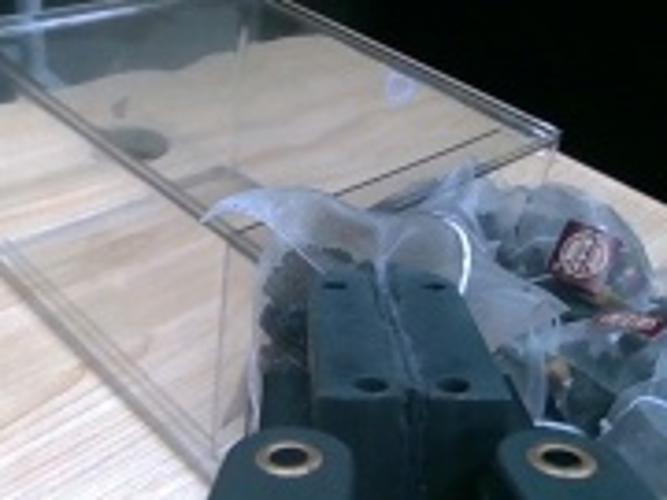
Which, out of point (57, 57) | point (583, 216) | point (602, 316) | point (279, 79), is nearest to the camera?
point (602, 316)

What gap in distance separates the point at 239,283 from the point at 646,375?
0.376 ft

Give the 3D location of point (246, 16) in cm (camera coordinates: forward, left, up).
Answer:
(41.4, 4.5, 11.9)

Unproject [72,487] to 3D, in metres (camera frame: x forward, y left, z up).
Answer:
(0.277, 0.092, -0.084)

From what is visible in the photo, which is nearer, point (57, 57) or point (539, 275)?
point (539, 275)

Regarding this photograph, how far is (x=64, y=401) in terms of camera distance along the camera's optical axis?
1.012ft

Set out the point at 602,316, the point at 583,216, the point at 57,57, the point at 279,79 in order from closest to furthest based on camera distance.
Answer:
the point at 602,316
the point at 583,216
the point at 57,57
the point at 279,79

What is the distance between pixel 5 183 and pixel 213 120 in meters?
0.138

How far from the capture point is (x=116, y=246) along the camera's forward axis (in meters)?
0.277

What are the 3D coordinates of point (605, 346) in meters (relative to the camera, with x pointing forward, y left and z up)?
(0.228, -0.076, -0.027)

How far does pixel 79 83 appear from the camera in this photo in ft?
1.174

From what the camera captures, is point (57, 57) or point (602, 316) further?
point (57, 57)

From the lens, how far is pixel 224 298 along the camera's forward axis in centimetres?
24.0

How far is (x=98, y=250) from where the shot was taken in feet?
0.947

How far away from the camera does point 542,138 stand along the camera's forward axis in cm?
31.7

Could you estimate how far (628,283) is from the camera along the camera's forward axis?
0.883 ft

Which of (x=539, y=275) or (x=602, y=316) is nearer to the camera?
(x=602, y=316)

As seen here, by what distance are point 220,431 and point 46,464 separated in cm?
6.8

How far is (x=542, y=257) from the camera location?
0.280 meters

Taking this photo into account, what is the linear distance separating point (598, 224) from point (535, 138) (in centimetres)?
5.7

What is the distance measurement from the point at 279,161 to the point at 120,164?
0.602ft

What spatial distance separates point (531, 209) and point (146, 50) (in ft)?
0.651

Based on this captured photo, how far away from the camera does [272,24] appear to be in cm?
40.5
